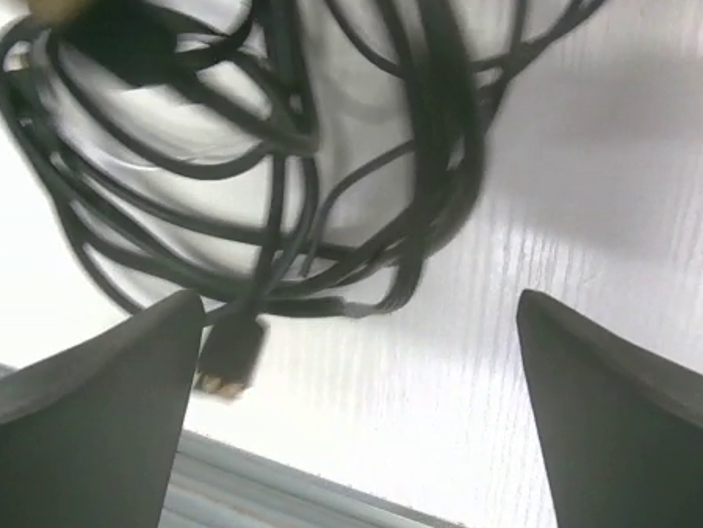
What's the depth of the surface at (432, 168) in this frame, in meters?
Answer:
Its depth is about 0.186 m.
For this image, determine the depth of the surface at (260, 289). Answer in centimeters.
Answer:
About 22.4 cm from the camera.
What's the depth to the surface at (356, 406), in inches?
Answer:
Estimated at 9.5 in.
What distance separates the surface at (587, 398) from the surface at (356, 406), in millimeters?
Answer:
~145 mm
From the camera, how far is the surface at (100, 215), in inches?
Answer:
Roughly 9.5 in.
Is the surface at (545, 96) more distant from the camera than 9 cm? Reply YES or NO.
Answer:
YES
